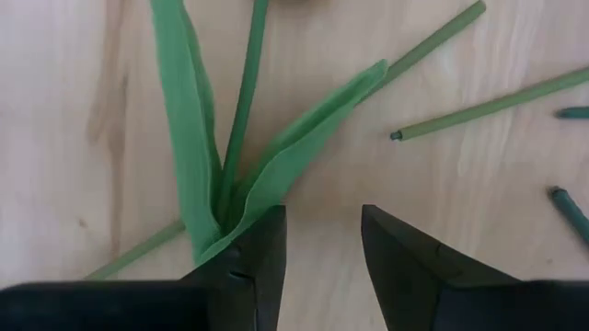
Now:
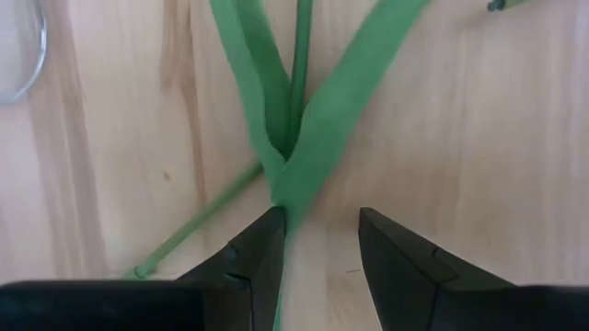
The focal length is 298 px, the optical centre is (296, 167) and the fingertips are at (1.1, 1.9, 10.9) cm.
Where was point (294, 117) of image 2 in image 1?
[226, 190]
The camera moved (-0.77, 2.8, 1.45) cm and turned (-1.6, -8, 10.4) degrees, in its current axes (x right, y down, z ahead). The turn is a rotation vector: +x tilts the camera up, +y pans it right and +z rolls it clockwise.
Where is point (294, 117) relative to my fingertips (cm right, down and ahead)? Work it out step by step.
Match in image 1: (226, 190)
Lens distortion: small
Without the rotation = (226, 190) rotated by (1.6, 8, -10.4) degrees = (273, 190)
Parallax in y = 190 - 117 = 73 px
Pixels from centre = 190 - 167 = 23 px
Depth = (focal length · move down - pixels from centre · move ahead) / parallax = (298 · 2.8 - 23 · 1.45) / 73 = (834.4 - 33.35) / 73 = 801.05 / 73 = 11.0 cm
Right of the camera = (x - centre x) · depth / focal length = (294 - 296) · 11.0 / 298 = -0.1 cm
Down from the camera = (y - centre y) · depth / focal length = (117 - 167) · 11.0 / 298 = -1.8 cm
From the fingertips = (right, down, depth) - fingertips = (-0.1, -1.8, 11.0) - (1.1, 1.9, 10.9) = (-1.2, -3.7, 0.1) cm
Is that point where the fingertips would close? no
